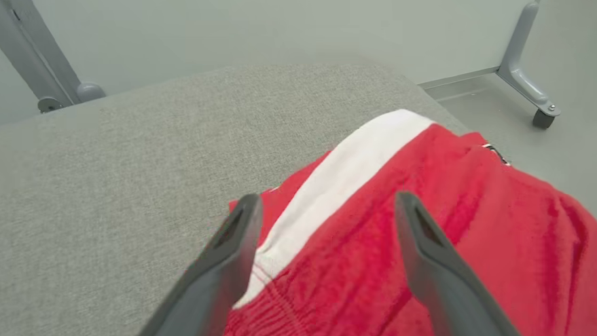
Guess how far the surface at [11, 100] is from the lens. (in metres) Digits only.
0.564
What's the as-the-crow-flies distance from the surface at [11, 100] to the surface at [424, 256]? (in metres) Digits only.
0.714
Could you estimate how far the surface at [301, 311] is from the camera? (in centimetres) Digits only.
11.9
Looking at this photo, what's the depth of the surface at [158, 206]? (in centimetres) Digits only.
23.4
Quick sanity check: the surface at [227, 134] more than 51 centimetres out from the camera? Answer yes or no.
No
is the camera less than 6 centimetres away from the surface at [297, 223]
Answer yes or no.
No
